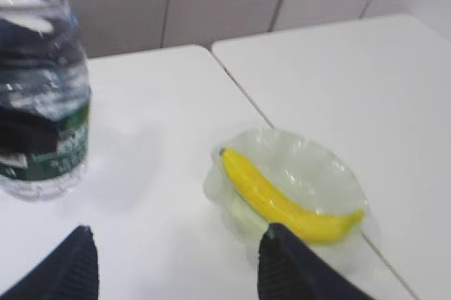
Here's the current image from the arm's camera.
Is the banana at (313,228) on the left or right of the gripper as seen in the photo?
right

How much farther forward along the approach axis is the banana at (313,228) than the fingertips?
33 cm

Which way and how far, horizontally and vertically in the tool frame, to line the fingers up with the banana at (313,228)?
right by 18 cm, down by 24 cm

